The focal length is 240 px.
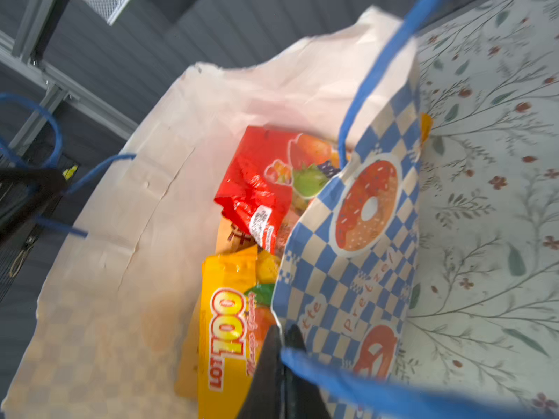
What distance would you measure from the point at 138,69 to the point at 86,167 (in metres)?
0.330

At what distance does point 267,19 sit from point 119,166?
46.2cm

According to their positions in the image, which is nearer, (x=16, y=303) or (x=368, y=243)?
(x=368, y=243)

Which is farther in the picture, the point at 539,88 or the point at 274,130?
the point at 539,88

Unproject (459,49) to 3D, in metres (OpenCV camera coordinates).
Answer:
(0.303, -0.251, 0.380)

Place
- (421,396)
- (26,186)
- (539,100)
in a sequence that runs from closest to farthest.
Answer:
(421,396) → (26,186) → (539,100)

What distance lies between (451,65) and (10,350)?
1073 millimetres

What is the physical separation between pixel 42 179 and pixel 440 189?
1.381 feet

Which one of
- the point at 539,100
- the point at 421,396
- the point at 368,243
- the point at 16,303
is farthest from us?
the point at 16,303

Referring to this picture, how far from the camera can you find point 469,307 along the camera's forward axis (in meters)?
0.258

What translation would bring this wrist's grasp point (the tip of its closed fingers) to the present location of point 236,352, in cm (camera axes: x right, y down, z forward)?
(-3.6, 6.1, 9.9)

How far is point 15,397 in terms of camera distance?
160 millimetres

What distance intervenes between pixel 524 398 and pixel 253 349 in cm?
25.1

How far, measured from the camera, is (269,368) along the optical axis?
70 mm

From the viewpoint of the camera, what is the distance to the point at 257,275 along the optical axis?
0.212 meters

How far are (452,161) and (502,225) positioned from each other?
100 mm

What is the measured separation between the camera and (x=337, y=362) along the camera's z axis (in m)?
0.124

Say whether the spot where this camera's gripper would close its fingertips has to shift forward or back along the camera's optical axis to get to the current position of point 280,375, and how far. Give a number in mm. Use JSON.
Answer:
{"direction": "back", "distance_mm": 24}

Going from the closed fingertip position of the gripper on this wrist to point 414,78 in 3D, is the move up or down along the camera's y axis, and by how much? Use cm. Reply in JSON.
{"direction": "up", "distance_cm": 10.6}

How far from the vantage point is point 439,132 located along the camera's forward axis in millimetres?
350

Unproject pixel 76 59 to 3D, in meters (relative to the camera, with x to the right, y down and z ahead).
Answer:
(-0.549, -0.380, 0.638)

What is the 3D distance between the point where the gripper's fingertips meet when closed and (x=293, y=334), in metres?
0.014

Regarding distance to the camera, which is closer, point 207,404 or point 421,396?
point 421,396

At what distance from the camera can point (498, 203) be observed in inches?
10.83

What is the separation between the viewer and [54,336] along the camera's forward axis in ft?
0.607

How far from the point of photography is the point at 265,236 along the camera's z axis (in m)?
0.192

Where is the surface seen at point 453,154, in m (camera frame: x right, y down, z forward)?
(0.247, -0.073, 0.326)
